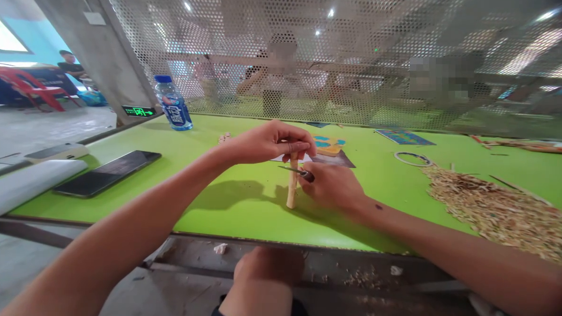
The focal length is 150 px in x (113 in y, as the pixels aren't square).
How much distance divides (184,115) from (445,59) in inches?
115.53

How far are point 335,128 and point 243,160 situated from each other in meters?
0.612

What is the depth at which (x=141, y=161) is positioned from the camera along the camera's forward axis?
0.323 m

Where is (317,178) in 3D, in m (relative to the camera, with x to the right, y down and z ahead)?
(0.052, 0.040, 0.225)

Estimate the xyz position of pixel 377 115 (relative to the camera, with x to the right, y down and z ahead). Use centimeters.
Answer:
(47.6, -28.0, 78.9)

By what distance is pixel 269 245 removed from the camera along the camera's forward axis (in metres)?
0.212

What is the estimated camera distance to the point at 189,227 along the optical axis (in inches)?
9.33

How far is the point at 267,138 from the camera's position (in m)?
0.180

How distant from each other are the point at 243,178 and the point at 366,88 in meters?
0.870

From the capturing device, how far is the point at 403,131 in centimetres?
76.0

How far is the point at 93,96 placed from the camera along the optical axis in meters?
3.634

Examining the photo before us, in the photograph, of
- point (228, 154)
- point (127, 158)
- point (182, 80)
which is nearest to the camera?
point (228, 154)

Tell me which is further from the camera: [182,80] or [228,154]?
[182,80]

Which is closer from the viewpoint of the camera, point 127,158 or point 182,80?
point 127,158

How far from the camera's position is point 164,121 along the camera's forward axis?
591 mm

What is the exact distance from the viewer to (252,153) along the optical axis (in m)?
0.175

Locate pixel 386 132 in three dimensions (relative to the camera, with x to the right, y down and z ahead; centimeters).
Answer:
(46.8, -15.7, 72.0)

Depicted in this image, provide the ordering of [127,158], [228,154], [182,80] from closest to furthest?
[228,154], [127,158], [182,80]

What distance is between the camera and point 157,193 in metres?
0.156

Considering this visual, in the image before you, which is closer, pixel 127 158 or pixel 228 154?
pixel 228 154

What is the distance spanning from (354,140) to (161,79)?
2.251ft

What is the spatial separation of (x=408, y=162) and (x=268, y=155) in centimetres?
49.6

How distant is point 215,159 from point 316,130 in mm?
543
